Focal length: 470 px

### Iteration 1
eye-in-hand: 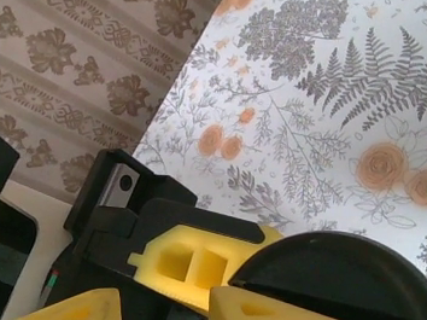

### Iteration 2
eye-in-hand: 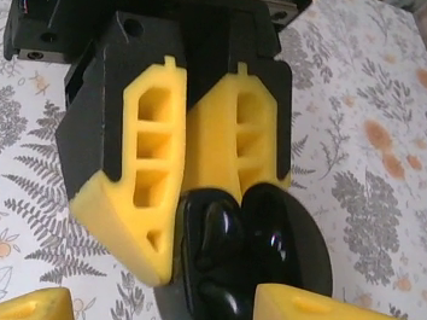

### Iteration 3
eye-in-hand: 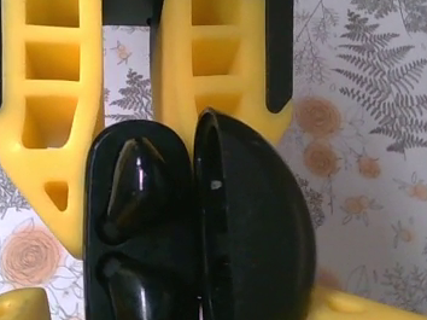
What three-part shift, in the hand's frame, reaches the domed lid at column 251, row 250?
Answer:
1.3cm right, then 2.5cm up, then 1.3cm back
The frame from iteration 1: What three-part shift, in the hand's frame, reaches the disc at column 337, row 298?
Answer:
3.3cm right, then 0.5cm up, then 0.3cm back
